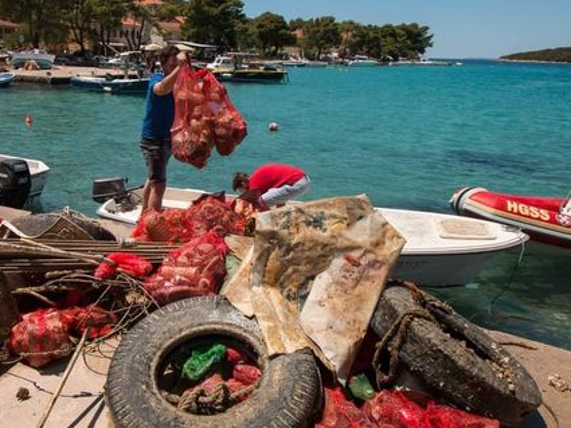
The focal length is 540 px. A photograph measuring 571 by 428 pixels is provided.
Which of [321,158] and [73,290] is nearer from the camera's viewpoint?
[73,290]

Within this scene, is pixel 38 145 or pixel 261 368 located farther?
pixel 38 145

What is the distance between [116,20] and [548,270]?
2645 inches

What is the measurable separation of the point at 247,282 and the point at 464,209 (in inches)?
310

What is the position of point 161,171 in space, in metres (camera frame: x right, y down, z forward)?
(-1.52, -0.53, 6.39)

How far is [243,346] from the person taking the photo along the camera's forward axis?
3.87 metres

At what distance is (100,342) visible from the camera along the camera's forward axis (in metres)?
4.31

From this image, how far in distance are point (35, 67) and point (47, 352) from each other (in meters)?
58.3

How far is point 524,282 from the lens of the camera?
1060 cm

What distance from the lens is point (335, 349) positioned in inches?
145

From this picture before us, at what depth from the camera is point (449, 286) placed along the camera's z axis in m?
7.99

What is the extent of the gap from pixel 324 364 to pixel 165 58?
12.2 ft

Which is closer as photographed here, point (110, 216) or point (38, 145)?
point (110, 216)

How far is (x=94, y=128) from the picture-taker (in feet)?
94.6

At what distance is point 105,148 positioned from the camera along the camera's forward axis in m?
23.5

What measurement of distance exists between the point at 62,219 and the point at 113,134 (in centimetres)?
2316

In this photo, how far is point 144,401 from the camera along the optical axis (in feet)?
10.7

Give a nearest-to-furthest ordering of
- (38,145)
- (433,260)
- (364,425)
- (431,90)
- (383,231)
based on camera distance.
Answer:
(364,425), (383,231), (433,260), (38,145), (431,90)

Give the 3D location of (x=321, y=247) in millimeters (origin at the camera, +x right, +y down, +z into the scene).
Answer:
(229, 236, 3893)

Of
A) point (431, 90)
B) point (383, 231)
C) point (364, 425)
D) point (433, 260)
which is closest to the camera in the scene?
point (364, 425)

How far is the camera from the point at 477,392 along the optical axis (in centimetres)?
360

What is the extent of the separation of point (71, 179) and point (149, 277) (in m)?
14.3

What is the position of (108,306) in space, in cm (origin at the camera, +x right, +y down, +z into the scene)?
(-159, 84, 461)
